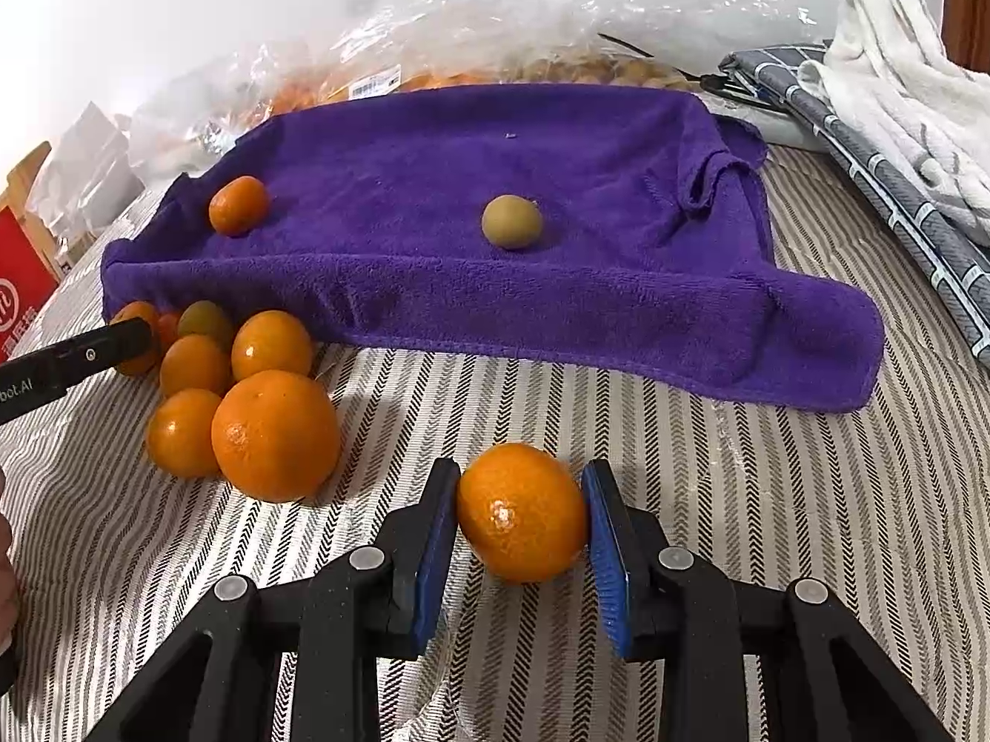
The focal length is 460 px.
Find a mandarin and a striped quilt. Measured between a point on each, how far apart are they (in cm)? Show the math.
Mandarin: pixel (522, 512), depth ≈ 9.4 cm
Striped quilt: pixel (846, 556), depth ≈ 10.0 cm
Offset across the image ≈ 10.0 cm
Depth offset = 10.0 - 9.4 = 0.6 cm
Total distance = √(offset across the image² + depth offset²) = √(10.0² + 0.6²) = 10.0 cm
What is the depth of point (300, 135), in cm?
30.0
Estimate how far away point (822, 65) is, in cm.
20.1
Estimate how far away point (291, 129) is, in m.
0.300
